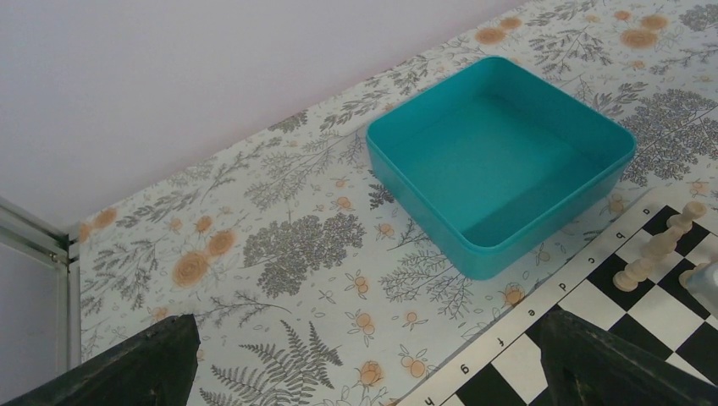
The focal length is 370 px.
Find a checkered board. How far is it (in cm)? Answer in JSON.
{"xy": [654, 316], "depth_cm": 28.5}
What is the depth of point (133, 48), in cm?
37.3
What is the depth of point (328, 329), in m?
0.327
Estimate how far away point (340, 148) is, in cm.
44.9
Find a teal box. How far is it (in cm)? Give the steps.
Position in the image: (499, 156)
Edges: (411, 215), (572, 98)
Size in the image = √((572 - 411)² + (215 - 98)²) = 199 px
Actual size ≈ 19.4 cm
Depth = focal length · actual size / size in the image = 370 · 19.4 / 199 = 36.1 cm
